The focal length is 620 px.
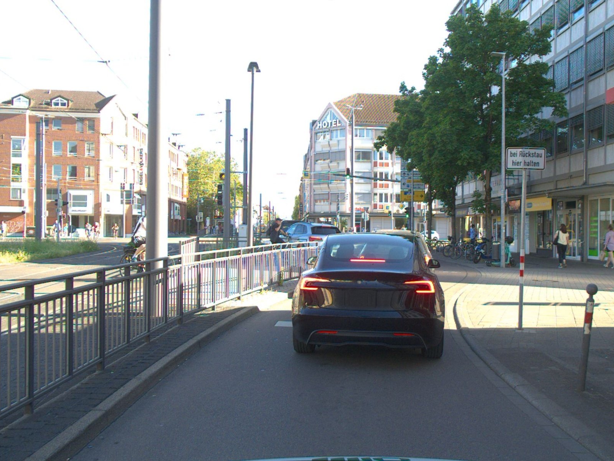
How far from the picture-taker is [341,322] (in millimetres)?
6859

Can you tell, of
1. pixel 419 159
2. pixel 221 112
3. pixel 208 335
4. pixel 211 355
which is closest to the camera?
pixel 211 355

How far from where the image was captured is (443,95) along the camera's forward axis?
94.1 feet

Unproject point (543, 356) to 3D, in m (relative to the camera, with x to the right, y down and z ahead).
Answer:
(2.81, 1.43, 7.30)

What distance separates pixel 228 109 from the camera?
26.1 meters

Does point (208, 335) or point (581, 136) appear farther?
point (581, 136)

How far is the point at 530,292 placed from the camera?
15.0m

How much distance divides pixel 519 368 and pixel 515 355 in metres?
0.65

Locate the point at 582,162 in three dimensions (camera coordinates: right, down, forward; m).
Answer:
(13.31, -3.13, 29.46)

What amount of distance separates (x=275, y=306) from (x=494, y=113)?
1882cm

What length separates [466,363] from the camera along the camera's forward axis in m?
7.14

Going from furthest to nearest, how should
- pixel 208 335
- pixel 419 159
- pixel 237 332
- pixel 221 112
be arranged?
pixel 419 159 > pixel 221 112 > pixel 237 332 > pixel 208 335

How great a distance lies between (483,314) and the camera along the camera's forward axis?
10927mm

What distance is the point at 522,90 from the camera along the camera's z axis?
94.3 feet

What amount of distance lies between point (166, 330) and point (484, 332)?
14.9ft

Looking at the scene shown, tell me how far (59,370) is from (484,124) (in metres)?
27.0

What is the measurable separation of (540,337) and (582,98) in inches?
958

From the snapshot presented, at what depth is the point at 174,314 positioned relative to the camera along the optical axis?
8.53m

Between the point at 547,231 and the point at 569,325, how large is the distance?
28.2 metres

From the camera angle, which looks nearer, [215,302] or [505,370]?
[505,370]

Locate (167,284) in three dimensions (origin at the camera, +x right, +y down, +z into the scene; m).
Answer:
(-1.82, 0.66, 8.15)

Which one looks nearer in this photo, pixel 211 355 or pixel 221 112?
pixel 211 355

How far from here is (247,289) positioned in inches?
492
